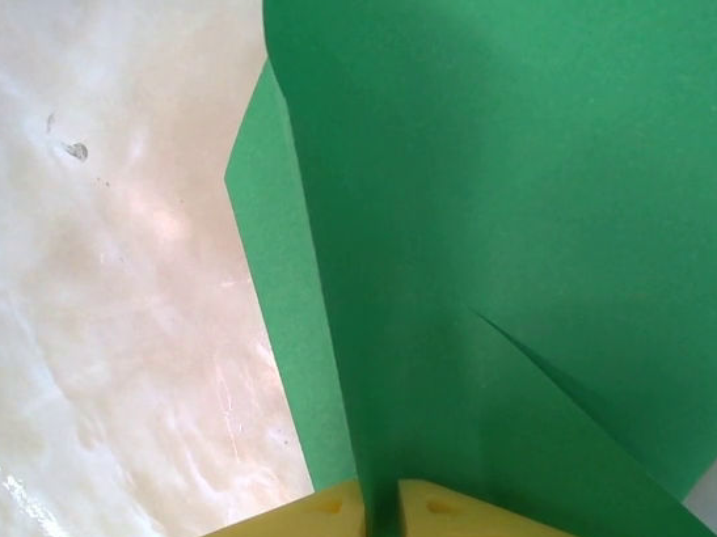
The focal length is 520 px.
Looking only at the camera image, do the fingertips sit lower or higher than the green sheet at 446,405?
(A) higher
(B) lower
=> B
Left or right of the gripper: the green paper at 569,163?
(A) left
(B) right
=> B
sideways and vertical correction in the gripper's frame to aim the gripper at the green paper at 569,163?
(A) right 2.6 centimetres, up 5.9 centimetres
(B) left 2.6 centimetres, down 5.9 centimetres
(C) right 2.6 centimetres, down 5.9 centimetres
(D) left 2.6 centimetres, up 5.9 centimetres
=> A
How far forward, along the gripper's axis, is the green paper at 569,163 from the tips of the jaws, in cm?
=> 0.7 centimetres
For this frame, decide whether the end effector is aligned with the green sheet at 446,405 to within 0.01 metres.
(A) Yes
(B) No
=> B
